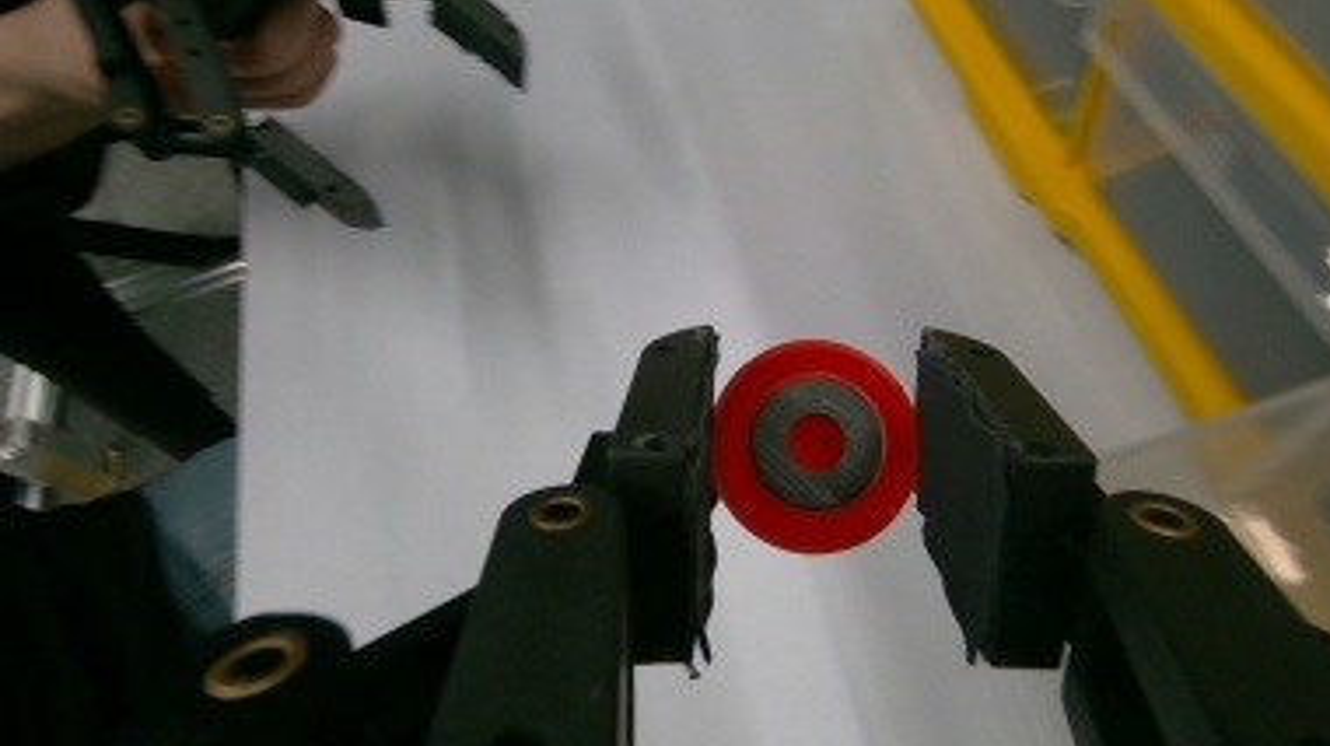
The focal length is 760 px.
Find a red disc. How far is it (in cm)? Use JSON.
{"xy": [799, 530], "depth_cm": 8.5}
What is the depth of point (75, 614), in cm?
34.7
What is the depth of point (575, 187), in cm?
34.3
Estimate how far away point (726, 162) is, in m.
0.34
